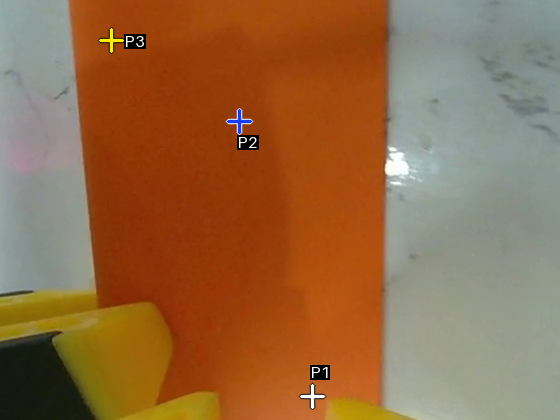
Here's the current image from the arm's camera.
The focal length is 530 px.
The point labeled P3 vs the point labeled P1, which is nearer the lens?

The point labeled P1.

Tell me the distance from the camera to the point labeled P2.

Approx. 12 centimetres.

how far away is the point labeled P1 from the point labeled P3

Approx. 11 centimetres.

